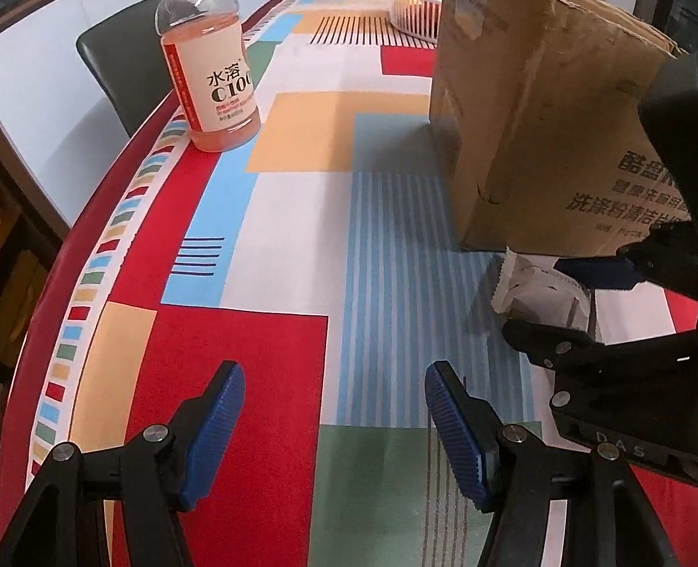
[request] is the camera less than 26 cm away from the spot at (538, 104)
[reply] Yes
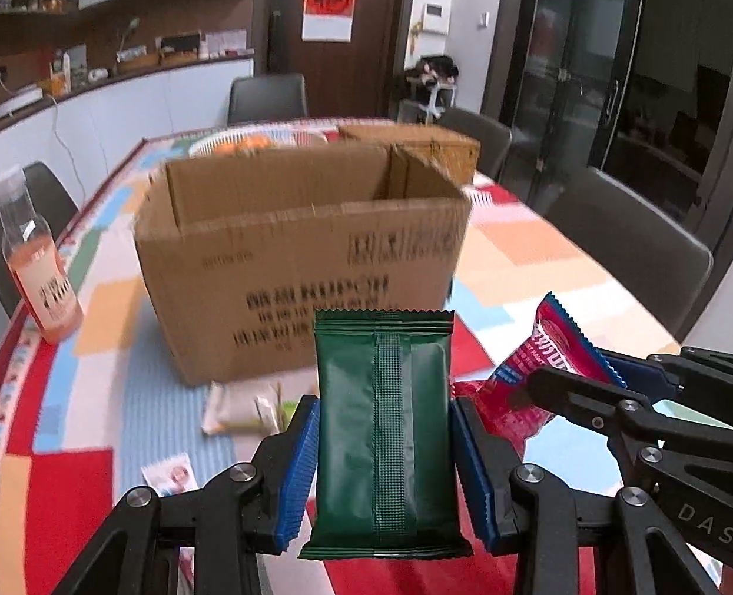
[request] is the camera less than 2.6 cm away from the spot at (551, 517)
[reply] No
